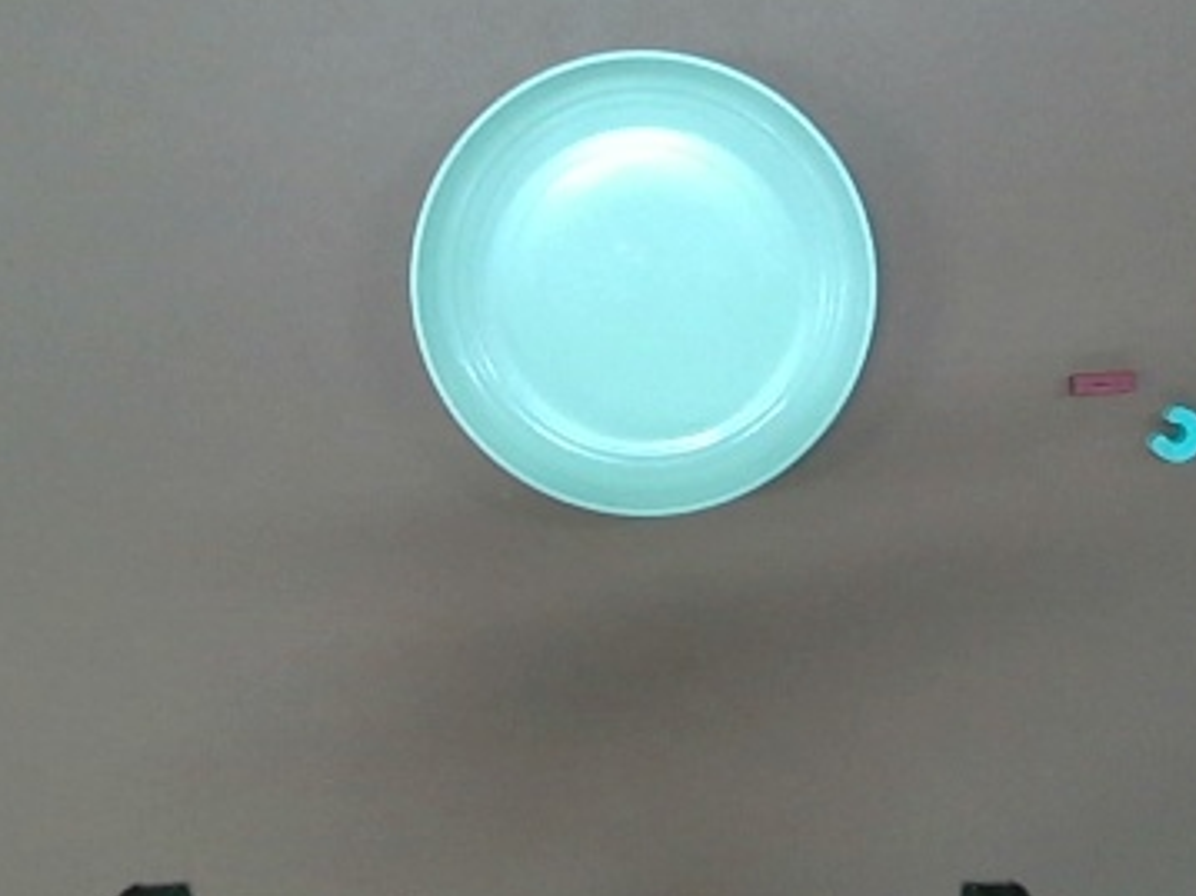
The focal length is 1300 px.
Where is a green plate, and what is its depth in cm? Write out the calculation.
Location: (641, 281)
Edge pixels: (411, 284), (877, 284)
Size in pixels = 877 - 411 = 466 px
Physical size ≈ 19.8 cm
Depth = focal length * physical size / size in pixels = 1300 * 19.8 / 466 = 55.2 cm
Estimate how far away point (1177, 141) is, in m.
0.56
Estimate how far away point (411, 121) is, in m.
0.56
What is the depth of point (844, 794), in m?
0.62
